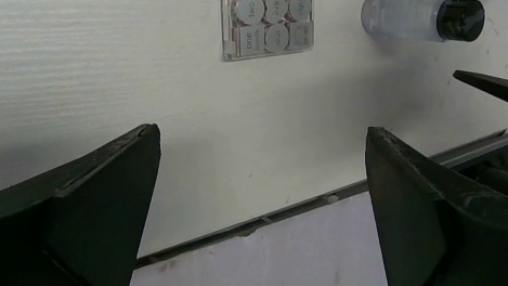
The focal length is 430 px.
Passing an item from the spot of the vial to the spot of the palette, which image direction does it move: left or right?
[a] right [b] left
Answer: b
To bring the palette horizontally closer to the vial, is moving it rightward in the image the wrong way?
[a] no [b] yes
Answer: a
